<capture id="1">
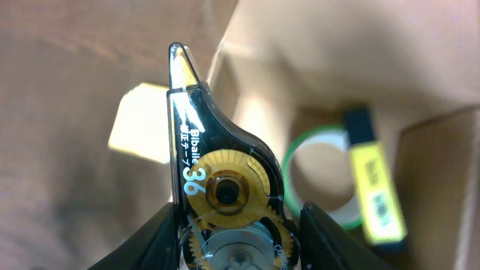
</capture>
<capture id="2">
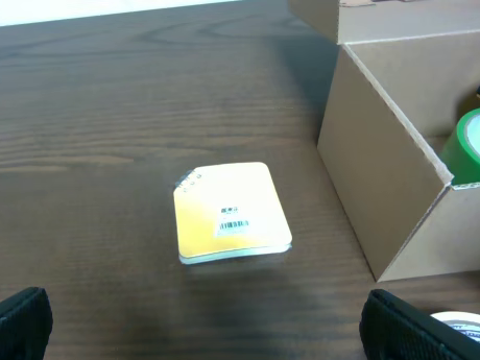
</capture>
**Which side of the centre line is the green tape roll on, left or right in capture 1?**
right

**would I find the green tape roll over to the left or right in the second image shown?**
right

